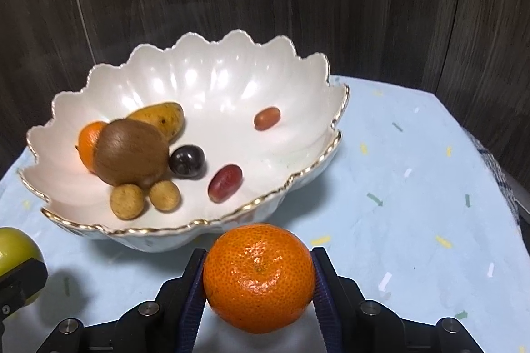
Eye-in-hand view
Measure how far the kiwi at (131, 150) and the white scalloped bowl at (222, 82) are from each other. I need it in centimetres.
Around 16.1 centimeters.
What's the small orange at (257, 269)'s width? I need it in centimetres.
Around 4.1 centimeters.
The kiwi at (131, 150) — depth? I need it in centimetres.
Around 18.6 centimeters.
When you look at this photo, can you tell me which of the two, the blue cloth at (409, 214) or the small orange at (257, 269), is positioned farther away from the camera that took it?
The blue cloth.
